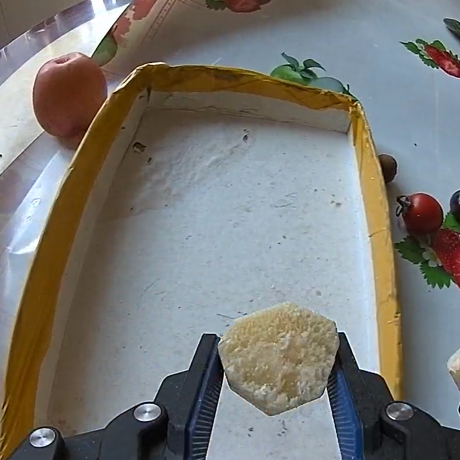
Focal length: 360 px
The side of the image the pale yellow peeled fruit chunk must move toward to reach the yellow-rimmed white tray at column 378, row 196 is the right.
Compared with the yellow-rimmed white tray at column 378, row 196, the apple sits to the left in the photo.
Along the image's vertical axis, the apple is displaced from the yellow-rimmed white tray at column 378, row 196 in this direction: up.
the depth move for the yellow-rimmed white tray at column 378, row 196 to reach the pale yellow peeled fruit chunk, relative to the camera, is closer
the depth move for the pale yellow peeled fruit chunk to reach the apple, relative to the camera, is farther
Along the image's vertical axis, the apple is displaced from the pale yellow peeled fruit chunk in this direction: up.
